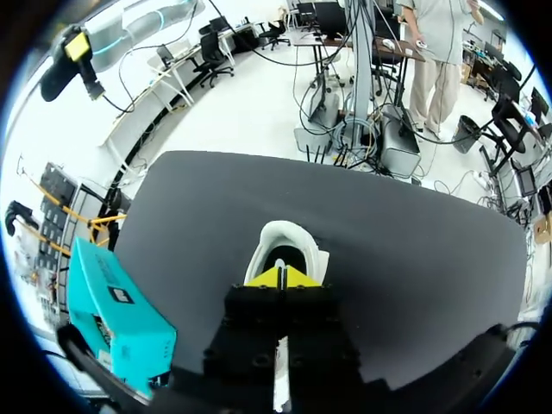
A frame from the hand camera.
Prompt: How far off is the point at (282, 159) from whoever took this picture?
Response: Depth: 36.5cm.

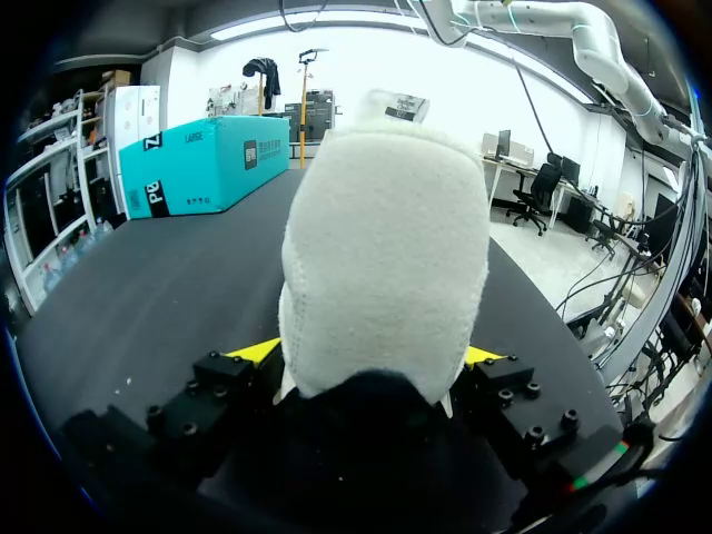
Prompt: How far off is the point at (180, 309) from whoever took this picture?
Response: Depth: 14.5cm.

